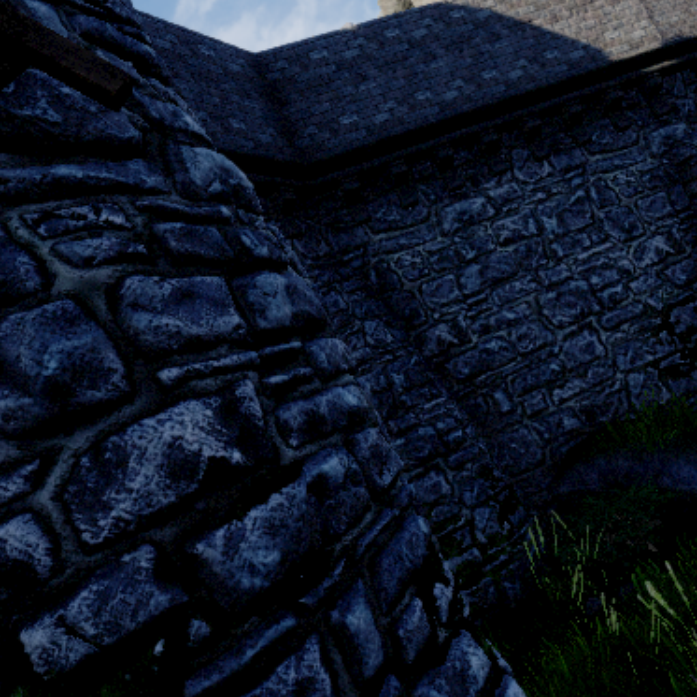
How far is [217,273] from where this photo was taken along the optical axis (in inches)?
142

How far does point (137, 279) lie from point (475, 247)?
9.30 m

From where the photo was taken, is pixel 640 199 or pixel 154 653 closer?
pixel 154 653

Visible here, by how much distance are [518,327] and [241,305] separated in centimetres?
846

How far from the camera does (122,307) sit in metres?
2.88

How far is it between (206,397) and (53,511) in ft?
2.62

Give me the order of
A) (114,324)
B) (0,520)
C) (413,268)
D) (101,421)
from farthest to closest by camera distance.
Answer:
(413,268), (114,324), (101,421), (0,520)

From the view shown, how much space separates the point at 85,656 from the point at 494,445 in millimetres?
9091

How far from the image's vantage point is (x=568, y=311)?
37.1 ft

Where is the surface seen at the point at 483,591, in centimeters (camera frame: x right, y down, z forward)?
(189, 334, 846)

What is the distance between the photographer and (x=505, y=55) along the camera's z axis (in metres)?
11.7

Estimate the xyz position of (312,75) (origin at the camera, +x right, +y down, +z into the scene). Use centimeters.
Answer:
(-68, -531, 1130)

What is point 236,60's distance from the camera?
1071cm

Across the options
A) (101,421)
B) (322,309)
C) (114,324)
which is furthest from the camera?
(322,309)

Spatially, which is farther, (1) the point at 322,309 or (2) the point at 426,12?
(2) the point at 426,12

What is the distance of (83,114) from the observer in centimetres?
352

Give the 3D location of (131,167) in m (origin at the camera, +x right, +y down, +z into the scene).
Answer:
(-1.27, -1.08, 3.52)

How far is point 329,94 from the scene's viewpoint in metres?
11.3

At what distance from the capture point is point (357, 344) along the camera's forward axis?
32.9 ft

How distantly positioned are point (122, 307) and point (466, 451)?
729 cm

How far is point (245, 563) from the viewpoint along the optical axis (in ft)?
8.80

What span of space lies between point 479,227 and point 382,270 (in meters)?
2.15

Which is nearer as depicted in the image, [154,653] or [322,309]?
[154,653]
